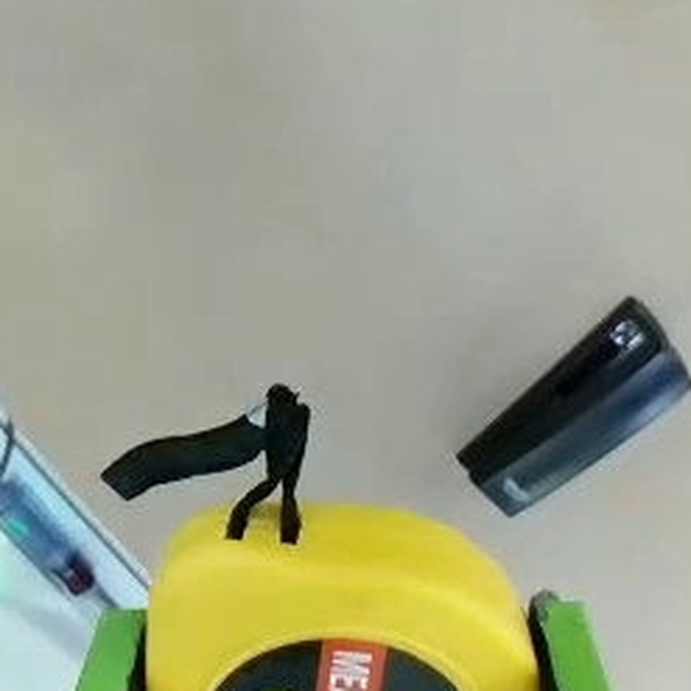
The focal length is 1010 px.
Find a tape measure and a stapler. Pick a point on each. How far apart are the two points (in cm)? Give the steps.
Tape measure: pixel (334, 689), depth ≈ 12.0 cm
Stapler: pixel (577, 409), depth ≈ 45.0 cm
Offset in the image plane ≈ 11.3 cm
Depth offset = 45.0 − 12.0 = 33.0 cm
Total distance = √(offset in the image plane² + depth offset²) = √(11.3² + 33.0²) = 34.9 cm
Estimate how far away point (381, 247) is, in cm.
46.2
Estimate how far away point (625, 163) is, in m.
0.46
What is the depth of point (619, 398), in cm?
44.2
